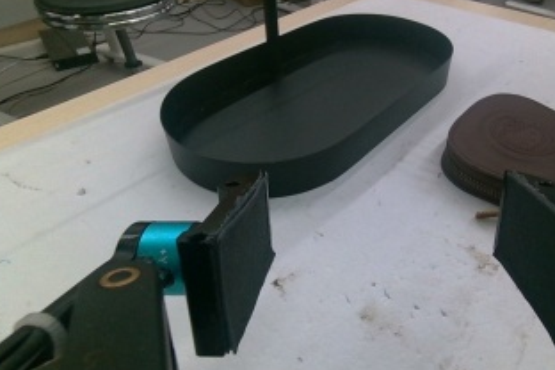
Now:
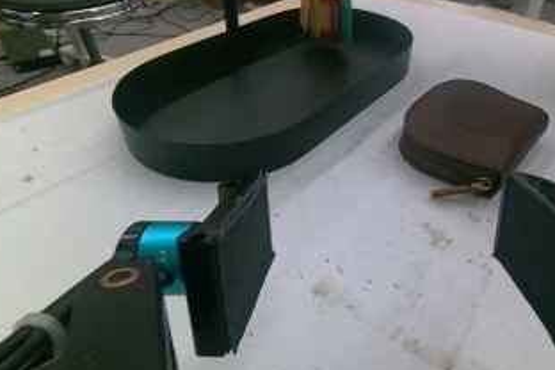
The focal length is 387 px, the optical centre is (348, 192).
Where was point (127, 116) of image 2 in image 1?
[172, 128]
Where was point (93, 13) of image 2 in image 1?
[130, 15]
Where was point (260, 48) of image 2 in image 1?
[298, 57]
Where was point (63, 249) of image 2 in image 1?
hidden
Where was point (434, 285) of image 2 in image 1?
[482, 313]
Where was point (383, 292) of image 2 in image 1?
[430, 319]
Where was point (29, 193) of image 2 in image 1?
[83, 206]
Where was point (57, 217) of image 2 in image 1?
[111, 232]
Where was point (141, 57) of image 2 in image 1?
[183, 67]
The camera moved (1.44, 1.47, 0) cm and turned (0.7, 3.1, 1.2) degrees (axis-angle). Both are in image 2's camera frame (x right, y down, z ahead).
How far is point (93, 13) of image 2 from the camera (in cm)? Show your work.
Match in image 1: (130, 15)
Lens distortion: small
With the camera's turn undone = (130, 15) rotated by (-0.7, -3.1, -1.2) degrees = (99, 20)
Disparity in y = 20 − 13 = 7 px, too small to triangulate
Estimated depth ≈ 84.4 cm
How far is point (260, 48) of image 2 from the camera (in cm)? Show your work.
Match in image 1: (298, 57)
Lens distortion: small
With the camera's turn undone = (298, 57) rotated by (-0.7, -3.1, -1.2) degrees = (274, 62)
Disparity in x = 274 − 260 = 14 px
Pixels from centre = 274 − 348 = -74 px
Depth = (focal length × move right − pixels from centre × move ahead) / disparity = (387 × 1.44 − (-74) × 0) / 14 = (557.28 − 0) / 14 = 557.28 / 14 = 39.8 cm
